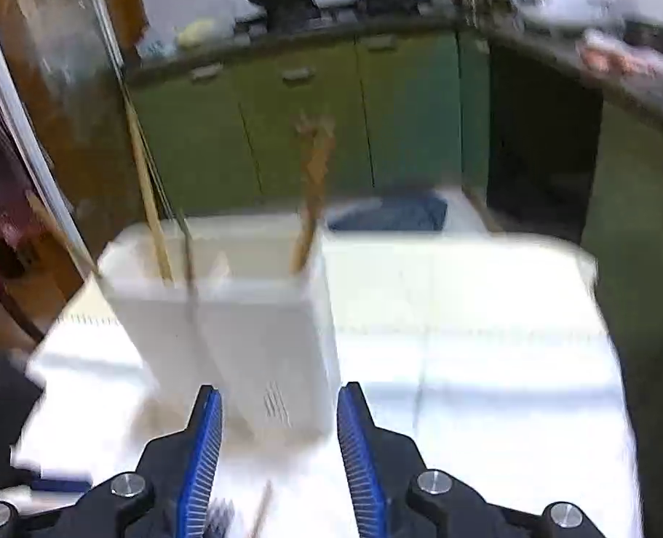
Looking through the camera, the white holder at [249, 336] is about 25.3 centimetres away.
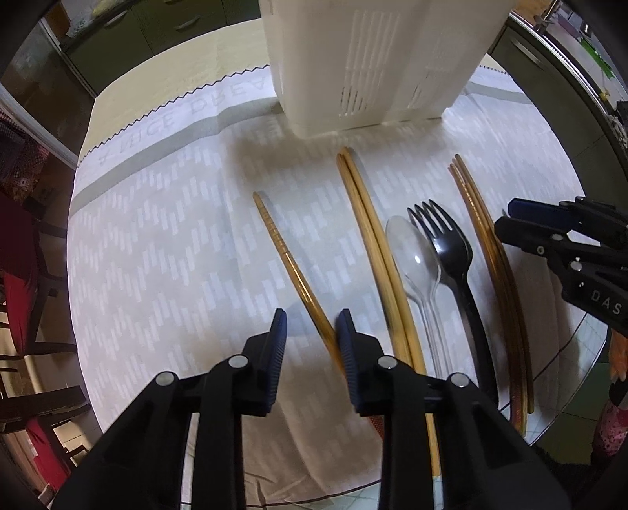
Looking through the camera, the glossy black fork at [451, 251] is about 12.5 centimetres away.
